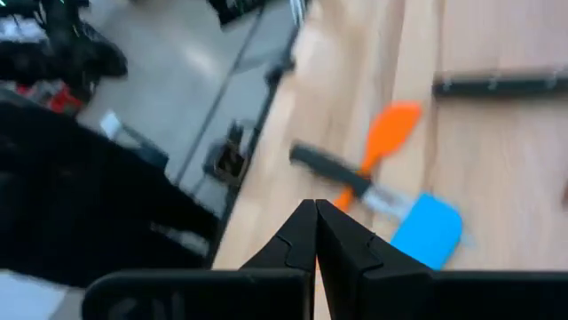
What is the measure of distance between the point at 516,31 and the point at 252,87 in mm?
2094

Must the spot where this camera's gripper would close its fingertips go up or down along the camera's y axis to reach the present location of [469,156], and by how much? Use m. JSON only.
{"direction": "up", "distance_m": 0.023}

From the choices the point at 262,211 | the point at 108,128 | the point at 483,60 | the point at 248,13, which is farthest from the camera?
the point at 108,128

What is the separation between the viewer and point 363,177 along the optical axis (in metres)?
0.266

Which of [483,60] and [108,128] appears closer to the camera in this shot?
[483,60]

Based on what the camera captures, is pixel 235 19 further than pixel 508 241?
Yes

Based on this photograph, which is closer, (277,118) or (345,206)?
(345,206)

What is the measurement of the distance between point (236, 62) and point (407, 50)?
252.6 cm

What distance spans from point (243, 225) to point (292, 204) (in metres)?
0.071

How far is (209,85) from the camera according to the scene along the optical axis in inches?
107.34

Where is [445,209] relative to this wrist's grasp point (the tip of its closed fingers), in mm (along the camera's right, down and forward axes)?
(112, 18, 110)

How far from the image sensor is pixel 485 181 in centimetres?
22.0

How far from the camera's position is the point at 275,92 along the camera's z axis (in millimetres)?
457

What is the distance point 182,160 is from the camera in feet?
7.441

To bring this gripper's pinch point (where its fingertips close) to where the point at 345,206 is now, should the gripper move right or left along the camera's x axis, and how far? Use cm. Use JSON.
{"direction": "right", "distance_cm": 4.7}

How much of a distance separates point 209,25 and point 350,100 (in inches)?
152.75

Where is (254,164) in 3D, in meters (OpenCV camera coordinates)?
(-0.042, 0.003, 0.394)

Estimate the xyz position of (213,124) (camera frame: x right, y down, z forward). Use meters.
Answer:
(-0.575, -0.304, 2.305)

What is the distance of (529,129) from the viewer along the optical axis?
8.68 inches

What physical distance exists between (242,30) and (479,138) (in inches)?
122.23

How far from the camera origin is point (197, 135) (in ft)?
7.673

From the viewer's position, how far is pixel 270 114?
1.422 feet

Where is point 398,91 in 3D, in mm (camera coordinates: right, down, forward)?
(124, -78, 314)

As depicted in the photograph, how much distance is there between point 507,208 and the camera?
20.4 centimetres

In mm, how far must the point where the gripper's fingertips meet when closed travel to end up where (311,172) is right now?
219

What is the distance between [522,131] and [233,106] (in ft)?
7.121

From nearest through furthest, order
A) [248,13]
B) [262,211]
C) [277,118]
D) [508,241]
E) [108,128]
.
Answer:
[508,241] → [262,211] → [277,118] → [248,13] → [108,128]
